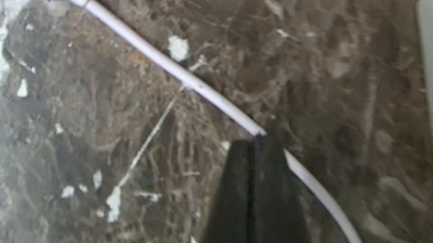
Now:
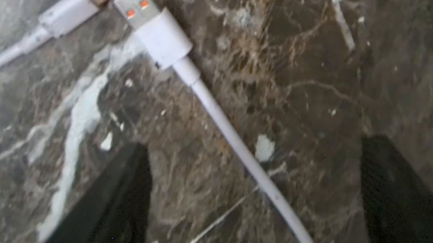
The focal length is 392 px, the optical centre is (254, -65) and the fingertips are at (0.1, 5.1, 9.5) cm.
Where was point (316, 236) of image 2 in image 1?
[254, 115]
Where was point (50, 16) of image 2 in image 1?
out of view
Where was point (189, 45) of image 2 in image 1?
out of view
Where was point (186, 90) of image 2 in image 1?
[86, 16]
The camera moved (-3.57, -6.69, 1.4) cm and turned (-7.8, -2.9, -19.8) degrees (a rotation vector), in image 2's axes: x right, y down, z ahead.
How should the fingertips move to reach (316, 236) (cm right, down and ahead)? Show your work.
Match in image 1: (254, 115)
Lens distortion: small
Without the rotation = (254, 115) rotated by (7.8, 2.9, 19.8) degrees = (224, 48)
Disparity in y = 48 - 236 = -188 px
Pixels from centre = 48 - (-65) = 113 px
Depth = (focal length · move down - pixels from centre · move ahead) / disparity = (392 · (-6.69) - 113 · 1.4) / (-188) = (-2622.48 - 158.2) / (-188) = -2780.68 / (-188) = 14.8 cm
Right of the camera ≈ 2.3 cm
Down from the camera ≈ 10.6 cm
From the fingertips = (right, down, depth) - fingertips = (2.3, 10.6, 14.8) - (0.1, 5.1, 9.5) = (2.2, 5.5, 5.3) cm
If I closed now, would that point be between the fingertips? no
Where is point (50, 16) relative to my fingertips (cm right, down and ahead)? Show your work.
Match in image 1: out of view, so can't triangulate
Estimated depth ≈ 12.8 cm
Right of the camera = (x - centre x) · depth / focal length = (50 - 254) · 12.8 / 392 = -6.7 cm
Down from the camera = (y - centre y) · depth / focal length = (16 - (-65)) · 12.8 / 392 = 2.6 cm
From the fingertips = (right, down, depth) - fingertips = (-6.7, 2.6, 12.8) - (0.1, 5.1, 9.5) = (-6.8, -2.5, 3.3) cm
If I closed now, would that point be between the fingertips? no
